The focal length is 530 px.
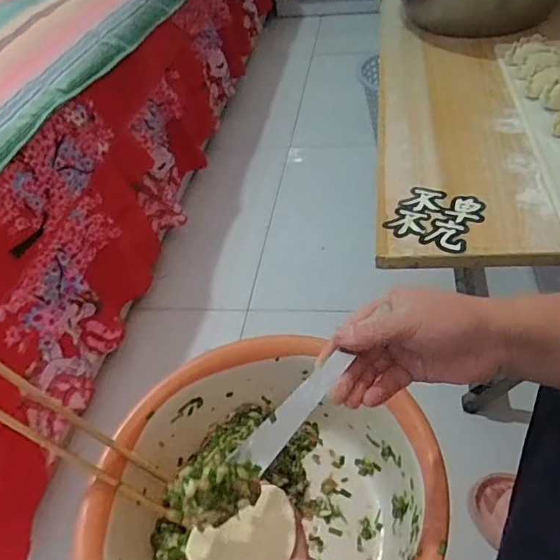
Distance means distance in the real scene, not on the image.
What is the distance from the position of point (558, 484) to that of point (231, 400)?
0.316m

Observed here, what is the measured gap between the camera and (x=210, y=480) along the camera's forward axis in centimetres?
32.4

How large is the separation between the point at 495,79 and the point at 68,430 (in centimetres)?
83.2

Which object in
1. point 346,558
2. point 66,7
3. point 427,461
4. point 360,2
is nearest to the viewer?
point 427,461

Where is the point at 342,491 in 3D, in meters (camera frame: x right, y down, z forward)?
(0.064, 0.210, 0.539)

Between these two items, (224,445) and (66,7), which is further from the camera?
(66,7)

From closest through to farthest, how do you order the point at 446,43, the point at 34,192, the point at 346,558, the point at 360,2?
1. the point at 346,558
2. the point at 446,43
3. the point at 34,192
4. the point at 360,2

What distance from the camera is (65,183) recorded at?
898 mm

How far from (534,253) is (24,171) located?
0.732 meters

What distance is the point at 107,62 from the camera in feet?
3.372

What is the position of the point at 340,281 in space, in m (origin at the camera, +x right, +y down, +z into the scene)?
(0.143, 0.002, 1.227)

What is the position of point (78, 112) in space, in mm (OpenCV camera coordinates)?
(-348, -294, 937)

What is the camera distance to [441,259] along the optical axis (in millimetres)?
429

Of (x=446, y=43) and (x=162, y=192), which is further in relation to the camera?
(x=162, y=192)

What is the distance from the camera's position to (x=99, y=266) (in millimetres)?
1064

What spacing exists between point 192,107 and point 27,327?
73.6 centimetres

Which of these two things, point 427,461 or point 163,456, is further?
point 163,456

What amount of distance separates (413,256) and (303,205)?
768 mm

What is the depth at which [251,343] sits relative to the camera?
21.44 inches

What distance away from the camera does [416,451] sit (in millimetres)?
451

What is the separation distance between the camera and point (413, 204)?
47.6cm

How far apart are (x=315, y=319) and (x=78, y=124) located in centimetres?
56.9

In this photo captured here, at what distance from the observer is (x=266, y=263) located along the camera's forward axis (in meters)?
1.235
